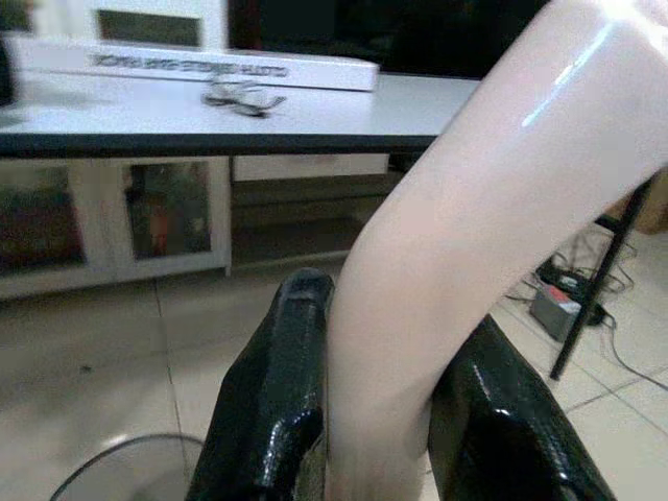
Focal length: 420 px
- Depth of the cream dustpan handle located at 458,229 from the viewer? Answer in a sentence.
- Along the camera's viewing axis, the cream dustpan handle located at 458,229 is 5.8 centimeters out.
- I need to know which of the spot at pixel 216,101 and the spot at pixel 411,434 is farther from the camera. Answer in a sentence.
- Of the spot at pixel 216,101 and the spot at pixel 411,434, the more distant from the viewpoint is the spot at pixel 216,101.
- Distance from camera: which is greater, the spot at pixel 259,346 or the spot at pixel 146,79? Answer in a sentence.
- Of the spot at pixel 259,346 and the spot at pixel 146,79, the camera is farther from the spot at pixel 146,79.
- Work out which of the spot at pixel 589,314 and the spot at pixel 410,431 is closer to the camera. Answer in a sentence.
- Comparing how far the spot at pixel 589,314 and the spot at pixel 410,431 are from the camera, the nearer is the spot at pixel 410,431.
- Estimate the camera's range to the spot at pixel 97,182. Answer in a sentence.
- The spot at pixel 97,182 sits 107.8 centimeters from the camera.
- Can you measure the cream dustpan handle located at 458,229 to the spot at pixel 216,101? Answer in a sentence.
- The distance from the cream dustpan handle located at 458,229 to the spot at pixel 216,101 is 59.2 centimeters.
